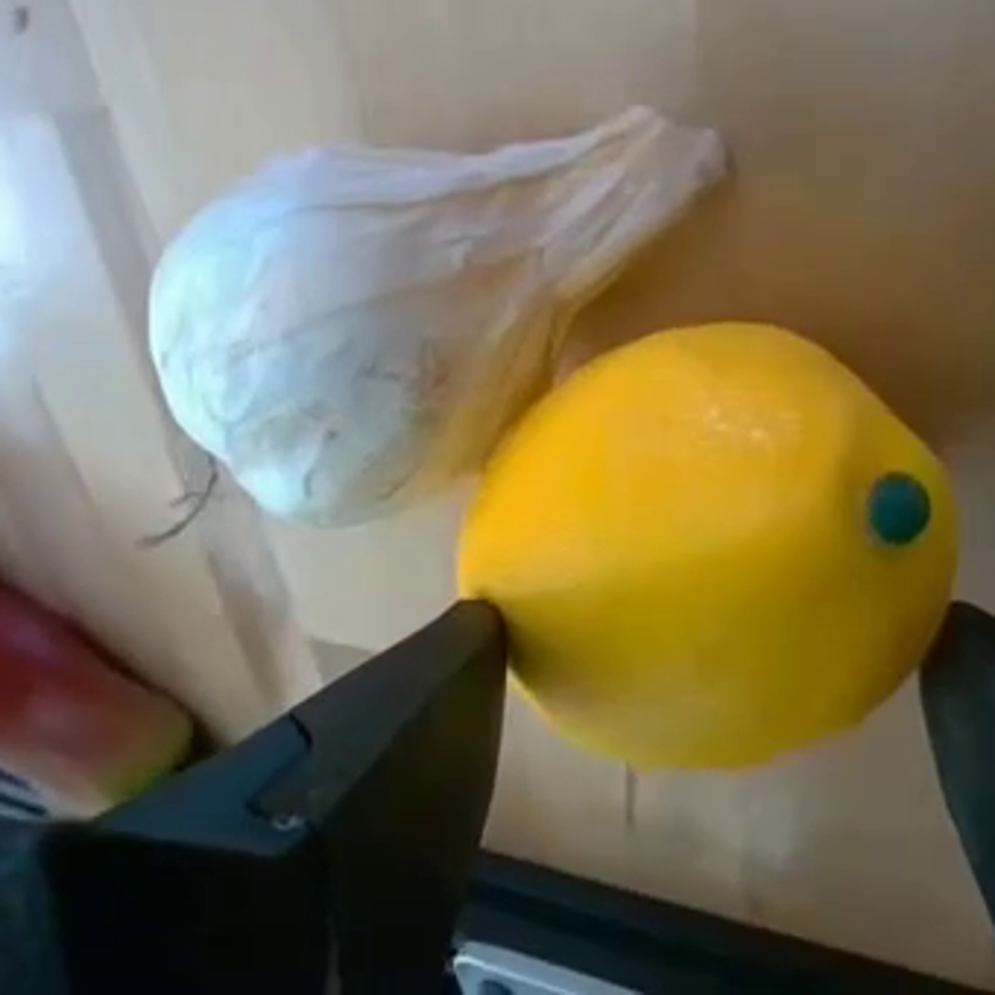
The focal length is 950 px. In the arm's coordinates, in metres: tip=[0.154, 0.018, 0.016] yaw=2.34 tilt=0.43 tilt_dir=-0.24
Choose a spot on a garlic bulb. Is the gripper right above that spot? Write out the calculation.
Garlic bulb: at (373, 288)
Going straight down, the gripper lands at: (724, 642)
Offset right in the image: about -0.042 m
Offset up in the image: about 0.038 m
Image right, in the arm's axes = (cos(yaw), sin(yaw)) = (cos(2.34), sin(2.34)) = (-0.696, 0.718)
Image up, in the arm's axes = (-sin(yaw), cos(yaw)) = (-0.718, -0.696)
Move = offset right * image right + offset up * image up = -0.042 * (-0.696, 0.718) + 0.038 * (-0.718, -0.696) = (0.002, -0.057) m
Target = tip + move = (0.154, 0.018) + (0.002, -0.057) = (0.156, -0.039) m
Distance to move = sqrt(0.002^2 + (-0.057)^2) = 0.057 m
Lined up (within 0.02 m)? 0.057 >= 0.02, so no
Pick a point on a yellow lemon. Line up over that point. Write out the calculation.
Yellow lemon: at (709, 528)
Going straight down, the gripper lands at: (724, 642)
Offset right in the image: about 0.000 m
Offset up in the image: about 0.022 m
Image right, in the arm's axes = (cos(yaw), sin(yaw)) = (cos(2.34), sin(2.34)) = (-0.696, 0.718)
Image up, in the arm's axes = (-sin(yaw), cos(yaw)) = (-0.718, -0.696)
Move = offset right * image right + offset up * image up = 0.000 * (-0.696, 0.718) + 0.022 * (-0.718, -0.696) = (-0.016, -0.015) m
Target = tip + move = (0.154, 0.018) + (-0.016, -0.015) = (0.138, 0.003) m
Distance to move = sqrt((-0.016)^2 + (-0.015)^2) = 0.022 m
Lined up already (within 0.02 m)? 0.022 >= 0.02, so no
